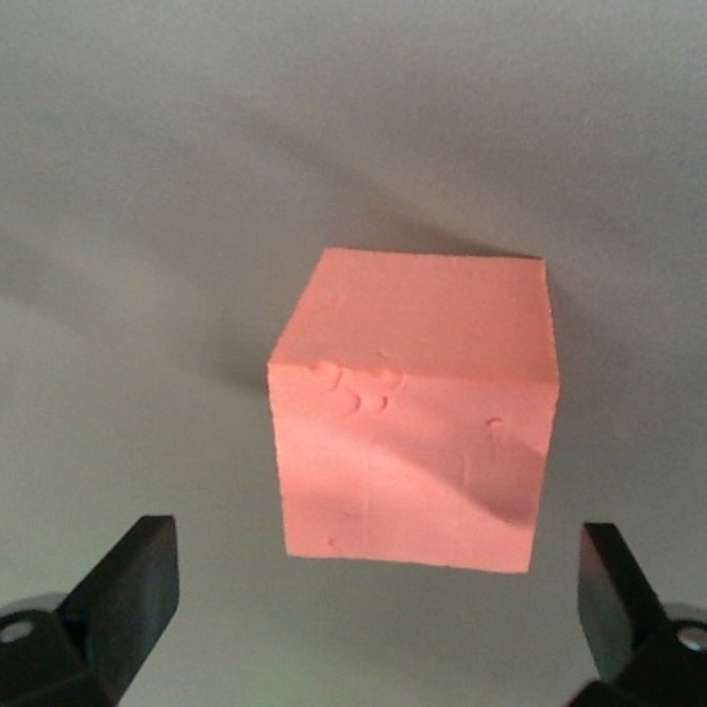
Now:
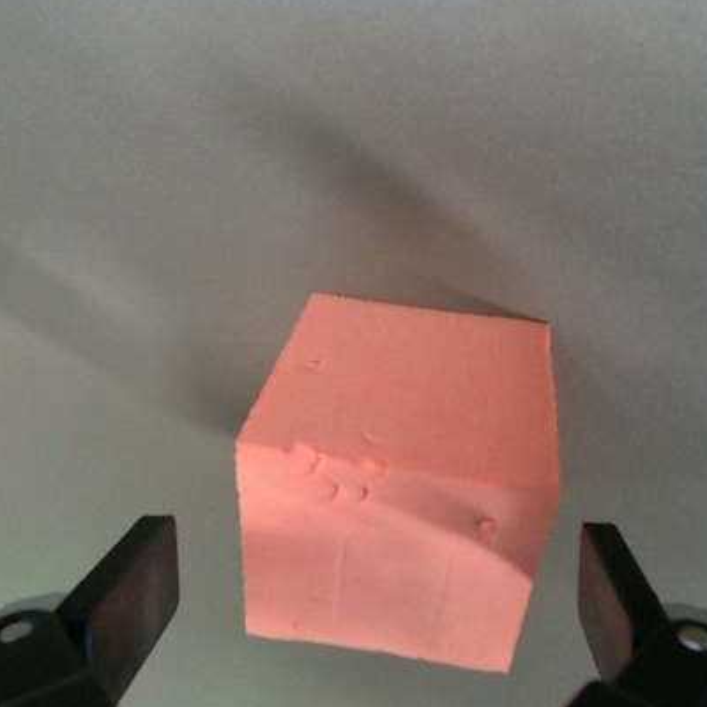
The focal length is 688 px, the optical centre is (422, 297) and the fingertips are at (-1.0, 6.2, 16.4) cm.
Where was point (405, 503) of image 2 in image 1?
[421, 411]
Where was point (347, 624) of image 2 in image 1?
[378, 537]
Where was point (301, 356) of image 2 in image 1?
[319, 296]
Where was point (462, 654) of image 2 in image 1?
[485, 558]
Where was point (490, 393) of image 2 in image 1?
[492, 316]
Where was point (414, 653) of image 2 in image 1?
[441, 561]
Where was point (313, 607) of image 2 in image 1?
[346, 521]
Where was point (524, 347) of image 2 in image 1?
[521, 278]
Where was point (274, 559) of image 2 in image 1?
[308, 474]
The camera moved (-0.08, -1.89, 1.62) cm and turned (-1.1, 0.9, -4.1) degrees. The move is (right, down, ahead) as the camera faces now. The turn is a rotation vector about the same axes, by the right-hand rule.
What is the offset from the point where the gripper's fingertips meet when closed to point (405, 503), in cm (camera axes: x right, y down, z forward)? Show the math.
In image 1: (421, 411)
Lens distortion: small
Corrected for the turn = (421, 411) rotated by (1.1, -0.9, 4.1) degrees = (403, 397)
Disparity in y = 397 - 503 = -106 px
Pixels from centre = 397 - 297 = 100 px
Depth = (focal length * move down - pixels from centre * move ahead) / disparity = (688 * (-1.89) - 100 * 1.62) / (-106) = (-1300.32 - 162) / (-106) = -1462.32 / (-106) = 13.8 cm
Right of the camera = (x - centre x) * depth / focal length = (405 - 422) * 13.8 / 688 = -0.3 cm
Down from the camera = (y - centre y) * depth / focal length = (503 - 297) * 13.8 / 688 = 4.1 cm
Offset = (right, down, depth) - fingertips = (-0.3, 4.1, 13.8) - (-1.0, 6.2, 16.4) = (0.7, -2.1, -2.6) cm
Between the fingers? no
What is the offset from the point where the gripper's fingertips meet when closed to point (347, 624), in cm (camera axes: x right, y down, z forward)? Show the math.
In image 1: (378, 537)
Lens distortion: small
Corrected for the turn = (378, 537) rotated by (1.1, -0.9, 4.1) degrees = (351, 518)
Disparity in y = 518 - 624 = -106 px
Pixels from centre = 518 - 297 = 221 px
Depth = (focal length * move down - pixels from centre * move ahead) / disparity = (688 * (-1.89) - 221 * 1.62) / (-106) = (-1300.32 - 358.02) / (-106) = -1658.34 / (-106) = 15.6 cm
Right of the camera = (x - centre x) * depth / focal length = (347 - 422) * 15.6 / 688 = -1.7 cm
Down from the camera = (y - centre y) * depth / focal length = (624 - 297) * 15.6 / 688 = 7.4 cm
Offset = (right, down, depth) - fingertips = (-1.7, 7.4, 15.6) - (-1.0, 6.2, 16.4) = (-0.7, 1.2, -0.8) cm
Between the fingers? maybe
